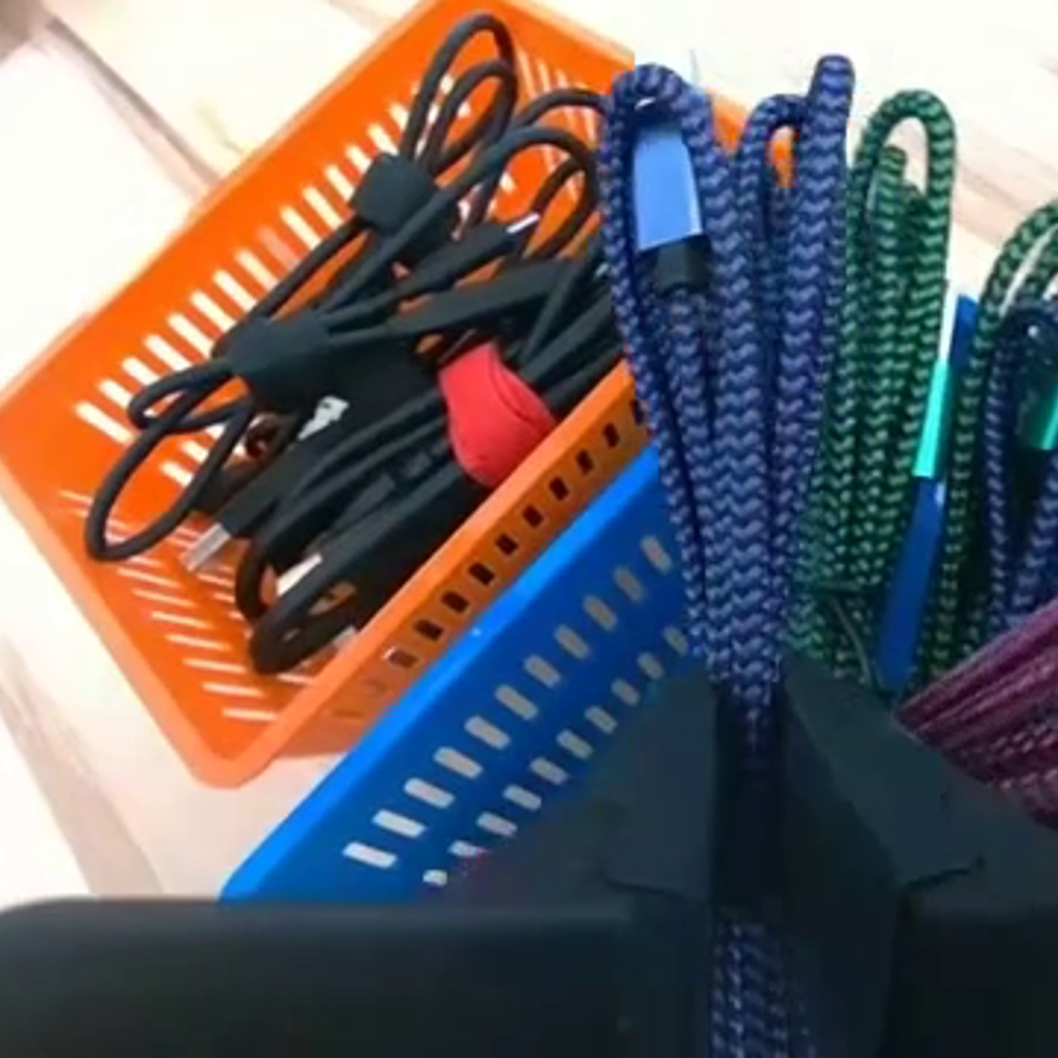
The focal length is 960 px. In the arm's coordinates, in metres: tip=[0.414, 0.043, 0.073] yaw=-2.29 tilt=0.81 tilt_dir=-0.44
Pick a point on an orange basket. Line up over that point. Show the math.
Orange basket: at (236, 718)
Where the gripper would land: (742, 698)
Offset right in the picture ≈ -0.098 m
Offset up in the picture ≈ 0.011 m, ignoring height (the point only appears below the landing spot because of the viewpoint)
Picture right, in the arm's axes = (cos(yaw), sin(yaw)) = (cos(-2.29), sin(-2.29)) = (-0.659, -0.752)
Picture up, in the arm's axes = (-sin(yaw), cos(yaw)) = (0.752, -0.659)
Move = offset right × picture right + offset up × picture up = -0.098 × (-0.659, -0.752) + 0.011 × (0.752, -0.659) = (0.073, 0.066) m
New position = tip + move = (0.414, 0.043) + (0.073, 0.066) = (0.487, 0.109) m
Distance to move = √(0.073² + 0.066²) = 0.098 m
Lined up already (within 0.02 m)? 0.098 ≥ 0.02, so no
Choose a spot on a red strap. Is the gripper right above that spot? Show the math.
Red strap: at (498, 412)
Where the gripper would land: (742, 698)
Offset right in the picture ≈ -0.051 m
Offset up in the picture ≈ 0.067 m
Picture right, in the arm's axes = (cos(yaw), sin(yaw)) = (cos(-2.29), sin(-2.29)) = (-0.659, -0.752)
Picture up, in the arm's axes = (-sin(yaw), cos(yaw)) = (0.752, -0.659)
Move = offset right × picture right + offset up × picture up = -0.051 × (-0.659, -0.752) + 0.067 × (0.752, -0.659) = (0.084, -0.006) m
New position = tip + move = (0.414, 0.043) + (0.084, -0.006) = (0.498, 0.037) m
Distance to move = √(0.084² + (-0.006)²) = 0.084 m
Lined up (within 0.02 m)? 0.084 ≥ 0.02, so no
